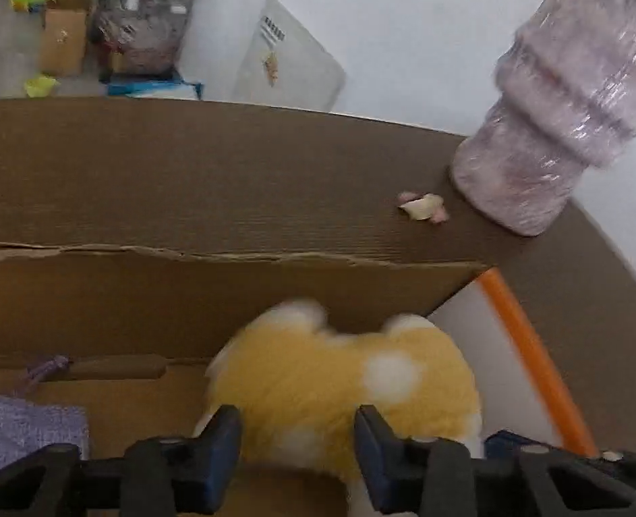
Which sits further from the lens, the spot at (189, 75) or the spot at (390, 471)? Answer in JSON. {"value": "spot at (189, 75)"}
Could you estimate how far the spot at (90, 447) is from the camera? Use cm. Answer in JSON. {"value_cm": 16.4}
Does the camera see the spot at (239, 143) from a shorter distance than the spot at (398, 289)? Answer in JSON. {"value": false}
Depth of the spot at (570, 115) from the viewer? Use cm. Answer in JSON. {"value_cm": 34.2}
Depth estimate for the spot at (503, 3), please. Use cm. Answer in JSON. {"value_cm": 66.7}
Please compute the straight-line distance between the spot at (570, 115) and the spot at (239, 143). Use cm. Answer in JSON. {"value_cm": 25.0}
